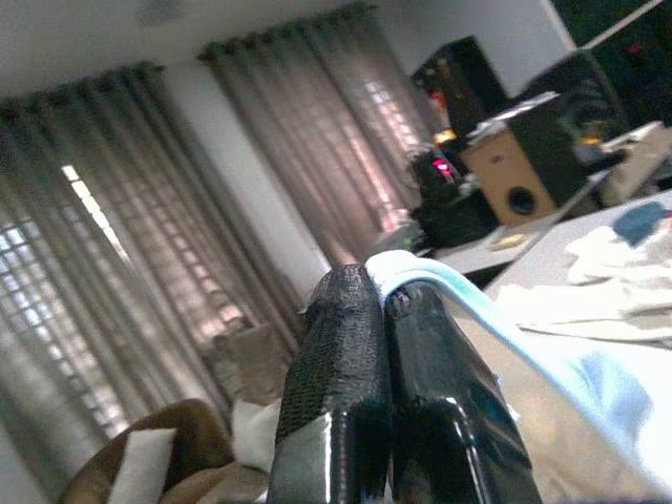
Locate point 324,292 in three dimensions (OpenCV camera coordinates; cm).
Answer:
(-0.3, 0.8, 8.1)

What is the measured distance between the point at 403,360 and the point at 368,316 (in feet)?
0.033

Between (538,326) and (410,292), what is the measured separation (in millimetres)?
744

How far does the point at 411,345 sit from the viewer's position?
6.7 centimetres

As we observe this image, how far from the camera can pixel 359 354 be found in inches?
2.48

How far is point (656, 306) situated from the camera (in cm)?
54.2

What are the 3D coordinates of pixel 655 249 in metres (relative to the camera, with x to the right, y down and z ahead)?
(0.430, -0.003, 0.577)

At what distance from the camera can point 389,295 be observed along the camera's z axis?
0.083m

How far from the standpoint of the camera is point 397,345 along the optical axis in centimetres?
6.9

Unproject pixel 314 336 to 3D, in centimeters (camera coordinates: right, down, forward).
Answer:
(-0.4, 1.4, 7.0)

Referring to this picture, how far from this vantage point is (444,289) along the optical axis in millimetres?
100

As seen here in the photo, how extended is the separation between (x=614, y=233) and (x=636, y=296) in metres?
0.313

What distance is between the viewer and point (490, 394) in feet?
0.205

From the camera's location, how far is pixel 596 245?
33.96 inches

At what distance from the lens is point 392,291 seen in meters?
0.084
